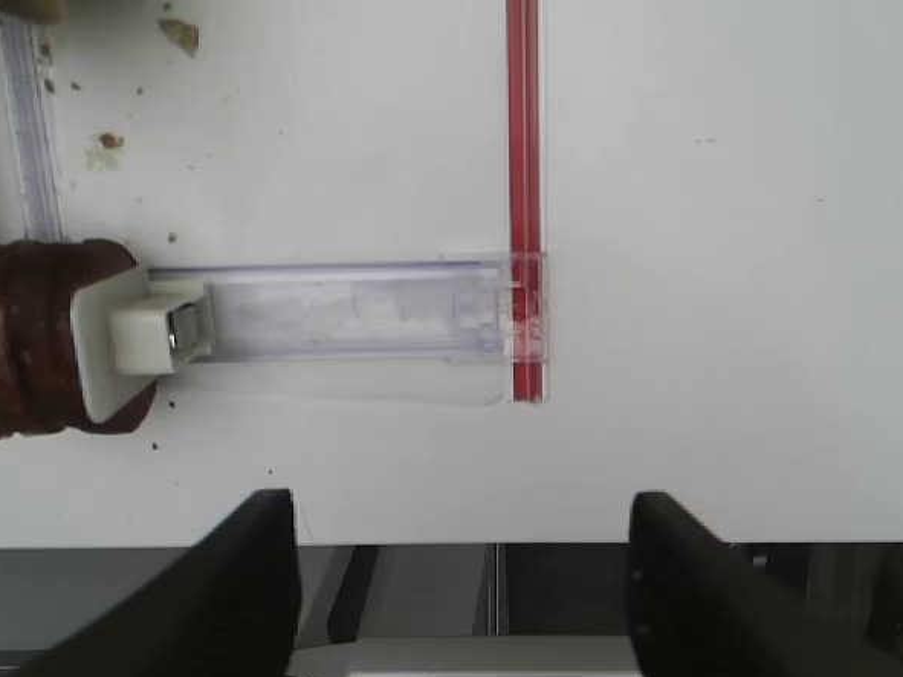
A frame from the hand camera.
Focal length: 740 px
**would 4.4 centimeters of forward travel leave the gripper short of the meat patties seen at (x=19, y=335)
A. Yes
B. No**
A

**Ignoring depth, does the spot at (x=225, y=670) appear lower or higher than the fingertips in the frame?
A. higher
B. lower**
B

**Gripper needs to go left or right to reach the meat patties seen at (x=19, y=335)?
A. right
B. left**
B

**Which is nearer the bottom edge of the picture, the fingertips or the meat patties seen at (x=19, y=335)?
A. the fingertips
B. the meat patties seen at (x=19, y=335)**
A

